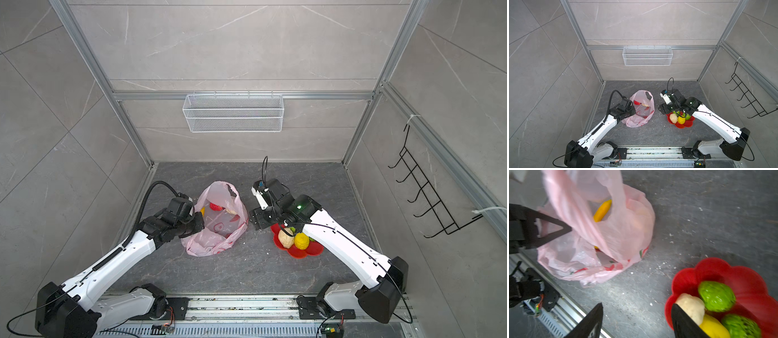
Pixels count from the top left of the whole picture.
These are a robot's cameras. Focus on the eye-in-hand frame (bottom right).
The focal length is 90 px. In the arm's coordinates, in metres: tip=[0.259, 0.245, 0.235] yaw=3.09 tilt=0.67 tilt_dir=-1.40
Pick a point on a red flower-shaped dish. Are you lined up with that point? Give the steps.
Red flower-shaped dish: pixel (713, 266)
Going straight down, the gripper lands at: (648, 282)
Gap right in the image ≈ 0.182 m
Gap up in the image ≈ 0.047 m
Image right, in the arm's axes = (cos(yaw), sin(yaw)) = (cos(3.09), sin(3.09)) = (-0.999, 0.052)
Image up, in the arm's axes = (-sin(yaw), cos(yaw)) = (-0.052, -0.999)
Move = gap right · image right + gap up · image up = 0.182 · (-0.999, 0.052) + 0.047 · (-0.052, -0.999) = (-0.184, -0.037) m
New position = tip + move = (0.259, 0.245) + (-0.184, -0.037) = (0.075, 0.208) m
Length of the move = √((-0.184)² + (-0.037)²) = 0.188 m
Lined up (within 0.02 m)? 0.188 ≥ 0.02, so no
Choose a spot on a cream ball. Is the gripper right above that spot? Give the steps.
Cream ball: pixel (690, 305)
Going straight down, the gripper lands at: (648, 282)
Gap right in the image ≈ 0.103 m
Gap up in the image ≈ -0.041 m
Image right, in the arm's axes = (cos(yaw), sin(yaw)) = (cos(3.09), sin(3.09)) = (-0.999, 0.052)
Image up, in the arm's axes = (-sin(yaw), cos(yaw)) = (-0.052, -0.999)
Move = gap right · image right + gap up · image up = 0.103 · (-0.999, 0.052) + (-0.041) · (-0.052, -0.999) = (-0.101, 0.046) m
New position = tip + move = (0.259, 0.245) + (-0.101, 0.046) = (0.158, 0.291) m
Length of the move = √((-0.101)² + 0.046²) = 0.111 m
Lined up (within 0.02 m)? 0.111 ≥ 0.02, so no
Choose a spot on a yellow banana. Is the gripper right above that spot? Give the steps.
Yellow banana: pixel (603, 210)
Going straight down, the gripper lands at: (648, 282)
Gap right in the image ≈ -0.163 m
Gap up in the image ≈ 0.250 m
Image right, in the arm's axes = (cos(yaw), sin(yaw)) = (cos(3.09), sin(3.09)) = (-0.999, 0.052)
Image up, in the arm's axes = (-sin(yaw), cos(yaw)) = (-0.052, -0.999)
Move = gap right · image right + gap up · image up = -0.163 · (-0.999, 0.052) + 0.250 · (-0.052, -0.999) = (0.150, -0.258) m
New position = tip + move = (0.259, 0.245) + (0.150, -0.258) = (0.409, -0.013) m
Length of the move = √(0.150² + (-0.258)²) = 0.298 m
Lined up (within 0.02 m)? 0.298 ≥ 0.02, so no
